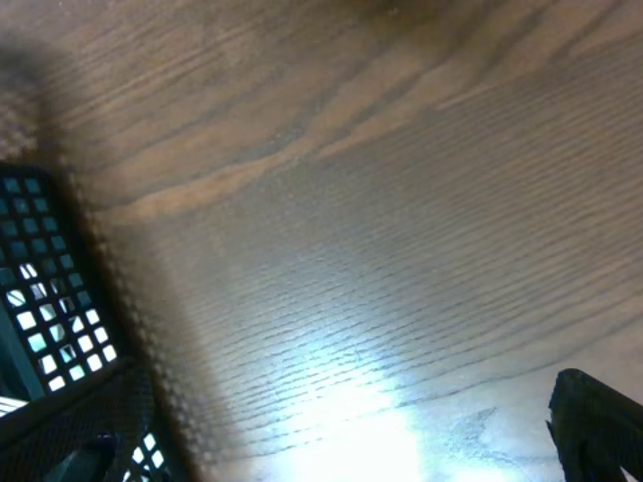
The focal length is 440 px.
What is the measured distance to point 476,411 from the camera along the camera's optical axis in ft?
0.866

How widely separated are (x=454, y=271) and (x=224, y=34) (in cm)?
19.5

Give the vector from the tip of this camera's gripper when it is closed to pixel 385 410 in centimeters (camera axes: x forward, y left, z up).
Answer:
(17.9, -3.5, -7.3)

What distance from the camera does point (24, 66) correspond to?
283mm

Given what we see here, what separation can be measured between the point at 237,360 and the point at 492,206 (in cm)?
18.6

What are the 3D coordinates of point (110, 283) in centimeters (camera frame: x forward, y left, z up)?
(29.3, 13.8, -2.8)

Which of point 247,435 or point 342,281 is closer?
point 342,281

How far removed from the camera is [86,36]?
273 mm

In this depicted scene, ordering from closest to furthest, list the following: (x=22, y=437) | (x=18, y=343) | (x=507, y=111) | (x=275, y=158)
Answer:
(x=22, y=437) → (x=18, y=343) → (x=507, y=111) → (x=275, y=158)

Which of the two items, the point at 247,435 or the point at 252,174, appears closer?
the point at 252,174

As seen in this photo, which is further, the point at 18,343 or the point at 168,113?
the point at 168,113

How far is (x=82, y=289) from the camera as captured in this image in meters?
0.270

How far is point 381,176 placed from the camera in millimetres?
254

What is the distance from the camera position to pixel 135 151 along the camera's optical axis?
0.278 metres

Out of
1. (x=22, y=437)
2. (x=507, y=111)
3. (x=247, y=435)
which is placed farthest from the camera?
(x=247, y=435)

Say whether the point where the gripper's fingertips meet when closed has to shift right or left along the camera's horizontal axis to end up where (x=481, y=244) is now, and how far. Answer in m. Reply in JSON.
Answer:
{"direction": "right", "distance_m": 0.088}

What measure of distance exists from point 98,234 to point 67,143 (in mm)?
61

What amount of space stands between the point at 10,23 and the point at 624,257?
1.303 feet

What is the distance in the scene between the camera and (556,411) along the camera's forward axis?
0.091 m

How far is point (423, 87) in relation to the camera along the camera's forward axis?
0.796 ft

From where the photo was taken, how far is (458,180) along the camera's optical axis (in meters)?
0.247

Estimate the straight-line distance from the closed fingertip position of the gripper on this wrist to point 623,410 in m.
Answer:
0.052

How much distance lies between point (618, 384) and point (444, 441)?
110 millimetres

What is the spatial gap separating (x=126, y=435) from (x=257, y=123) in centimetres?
20.3

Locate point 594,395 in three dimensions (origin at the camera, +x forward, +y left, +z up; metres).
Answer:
(0.077, -0.051, -0.029)

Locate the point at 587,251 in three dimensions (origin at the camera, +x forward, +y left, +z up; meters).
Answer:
(0.239, -0.153, -0.006)

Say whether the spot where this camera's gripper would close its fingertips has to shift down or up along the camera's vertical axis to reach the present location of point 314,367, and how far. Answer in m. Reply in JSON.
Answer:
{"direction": "down", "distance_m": 0.046}
